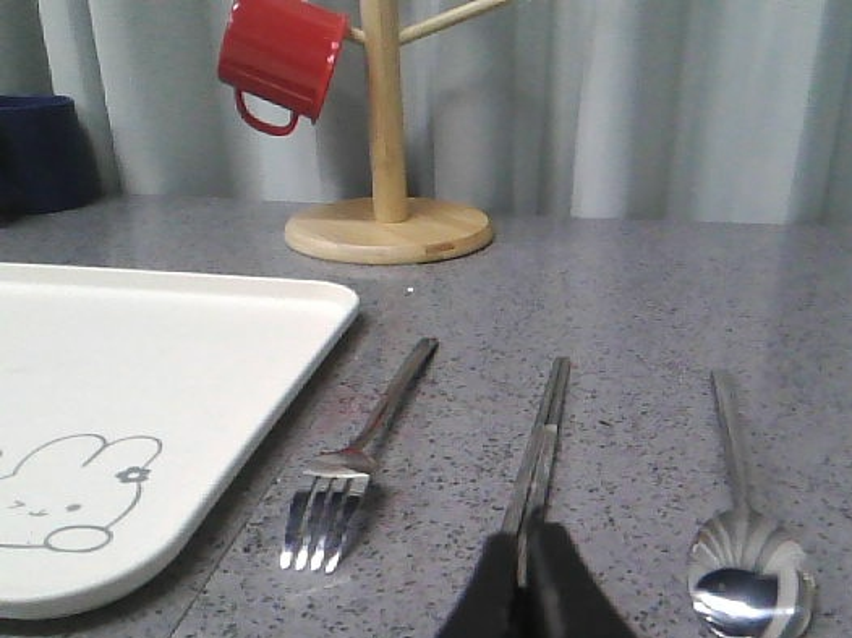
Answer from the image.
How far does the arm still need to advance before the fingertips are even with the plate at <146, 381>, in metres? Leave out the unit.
0.238

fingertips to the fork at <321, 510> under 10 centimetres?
Nope.

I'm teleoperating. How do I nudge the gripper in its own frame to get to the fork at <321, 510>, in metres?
left by 0.069 / down by 0.069 / forward by 0.139

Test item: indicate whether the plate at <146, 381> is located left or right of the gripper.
left

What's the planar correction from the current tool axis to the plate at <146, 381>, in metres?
left by 0.170 / down by 0.061

